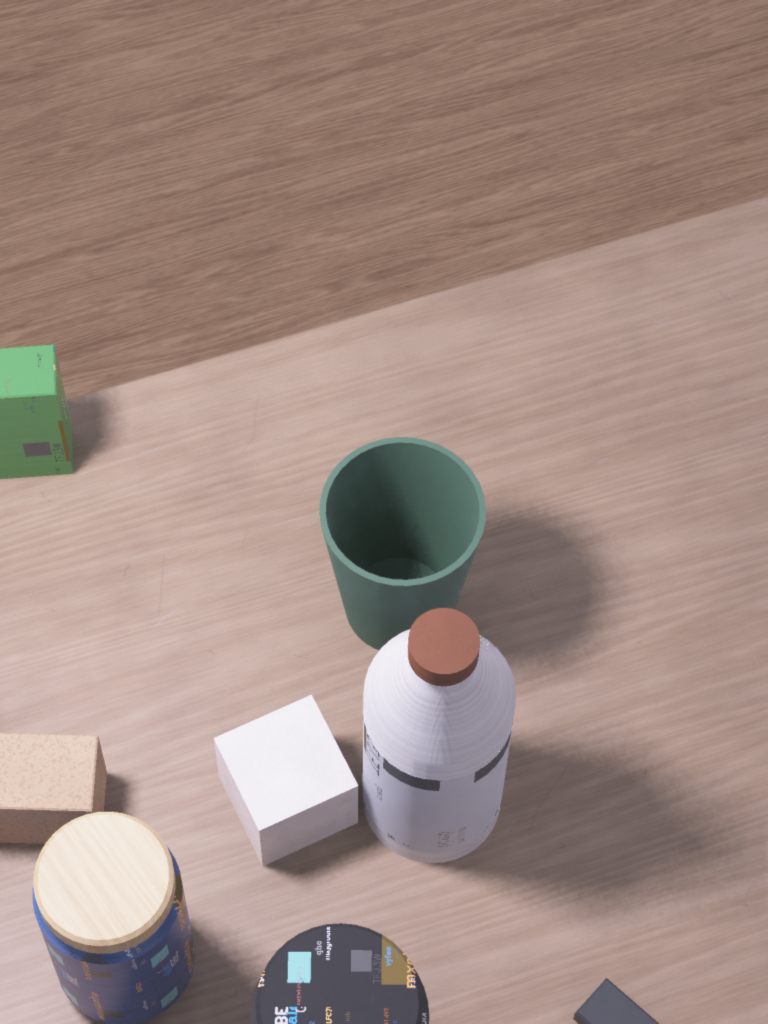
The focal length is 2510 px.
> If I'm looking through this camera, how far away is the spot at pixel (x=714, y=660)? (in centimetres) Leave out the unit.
123.9
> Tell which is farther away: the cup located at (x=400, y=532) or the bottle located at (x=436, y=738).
cup
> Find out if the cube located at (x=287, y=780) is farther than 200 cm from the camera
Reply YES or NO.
NO
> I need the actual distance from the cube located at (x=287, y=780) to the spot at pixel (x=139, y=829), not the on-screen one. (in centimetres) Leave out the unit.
10.5
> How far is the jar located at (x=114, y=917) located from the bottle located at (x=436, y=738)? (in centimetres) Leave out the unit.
15.5
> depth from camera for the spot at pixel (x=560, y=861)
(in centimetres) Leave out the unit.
119.2
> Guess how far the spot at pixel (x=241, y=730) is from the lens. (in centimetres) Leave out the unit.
116.6
